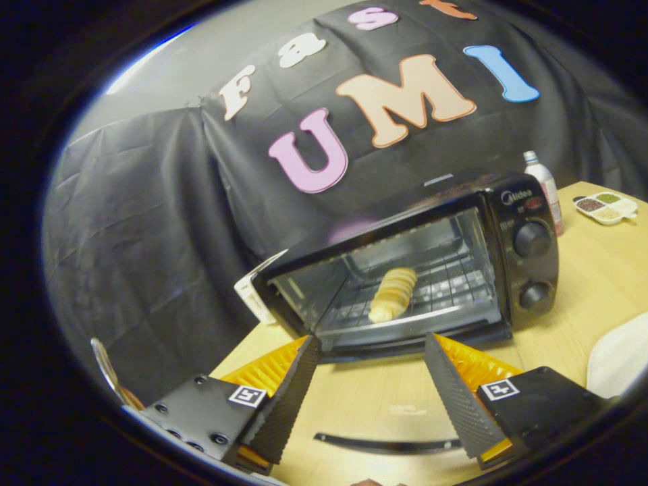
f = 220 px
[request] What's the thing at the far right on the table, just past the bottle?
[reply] A white divided dish with small bits in it
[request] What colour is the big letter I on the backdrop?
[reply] The letter I is blue.
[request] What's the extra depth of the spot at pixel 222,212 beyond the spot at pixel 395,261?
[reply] 527 mm.
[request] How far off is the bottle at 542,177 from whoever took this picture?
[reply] 236 mm.
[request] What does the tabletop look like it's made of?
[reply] It looks like light-coloured wood or a wood-effect laminate.
